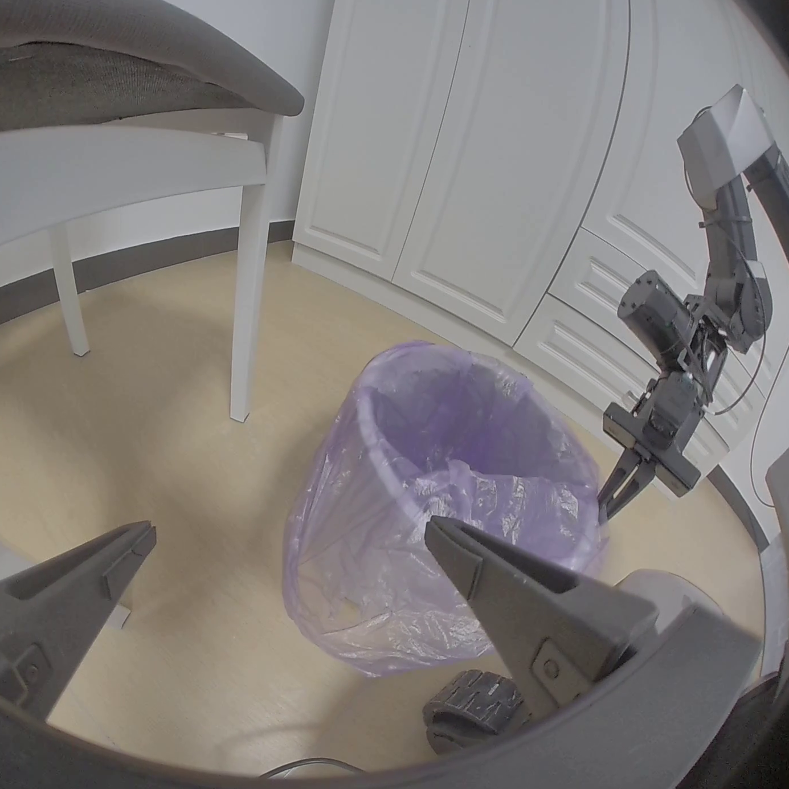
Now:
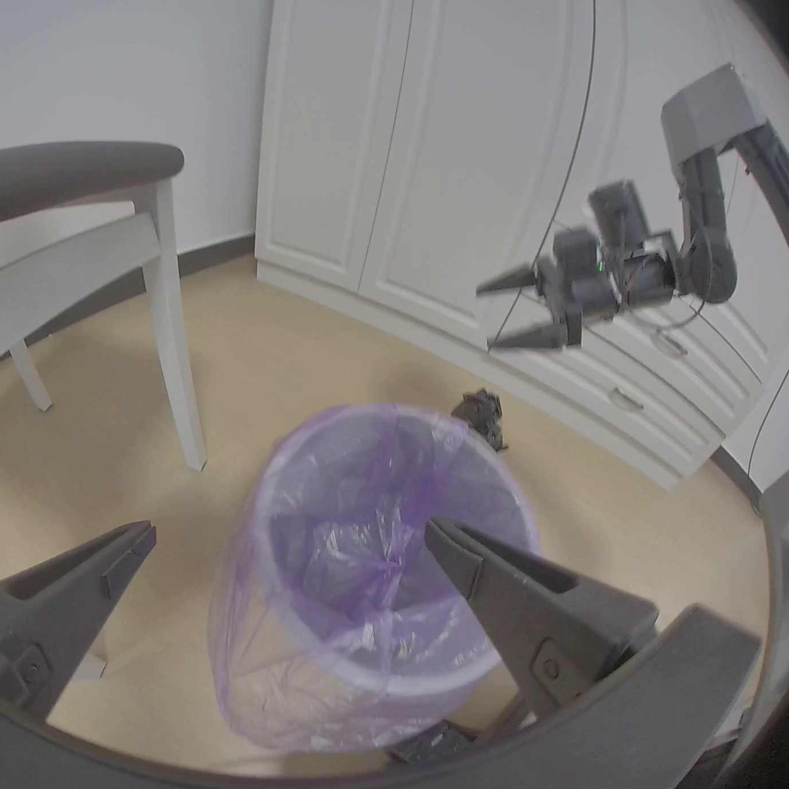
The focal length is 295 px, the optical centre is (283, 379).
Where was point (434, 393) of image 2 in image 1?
hidden
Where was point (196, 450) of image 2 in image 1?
[244, 397]
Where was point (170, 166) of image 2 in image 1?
[291, 104]
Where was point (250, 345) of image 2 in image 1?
[288, 318]
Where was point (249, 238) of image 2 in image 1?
[288, 224]
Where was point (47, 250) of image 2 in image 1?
[200, 135]
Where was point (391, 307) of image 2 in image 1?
[423, 298]
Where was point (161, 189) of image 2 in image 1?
[276, 124]
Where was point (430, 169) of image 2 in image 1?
[472, 170]
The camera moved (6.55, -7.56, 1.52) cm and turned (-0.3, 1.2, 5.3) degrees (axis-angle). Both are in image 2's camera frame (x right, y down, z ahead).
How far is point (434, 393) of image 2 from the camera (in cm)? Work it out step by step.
Same point in image 1: hidden, so can't triangulate
Depth by eye ≈ 66.2 cm
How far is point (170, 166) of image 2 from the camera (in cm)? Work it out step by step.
Same point in image 1: (291, 104)
Lens distortion: too large to triangulate
Depth by eye ≈ 17.3 cm
